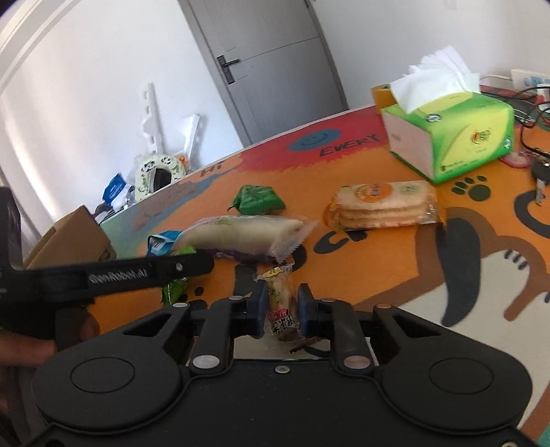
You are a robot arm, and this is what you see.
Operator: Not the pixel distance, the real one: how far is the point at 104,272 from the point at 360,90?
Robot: 1695 millimeters.
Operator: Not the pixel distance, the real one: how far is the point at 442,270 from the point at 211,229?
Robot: 189 millimeters.
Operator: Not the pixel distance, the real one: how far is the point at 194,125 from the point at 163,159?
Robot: 348 millimeters.
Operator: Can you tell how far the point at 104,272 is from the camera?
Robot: 117 millimeters.
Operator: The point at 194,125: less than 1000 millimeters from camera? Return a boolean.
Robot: False
